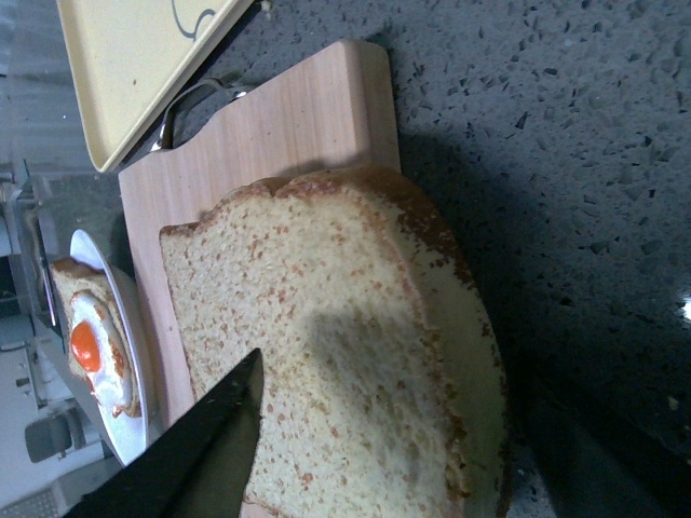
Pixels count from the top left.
After mirroring the image left-to-right, is the plate seen at (x=133, y=434) on the left or right side?
Answer:
Right
As the wrist camera sees it, which direction, right or left, brings the gripper toward contact with the egg slice seen at (x=97, y=348)?
Answer:
Left
Was the camera aimed too far right to have the egg slice seen at (x=97, y=348) centred?
Answer:
Yes
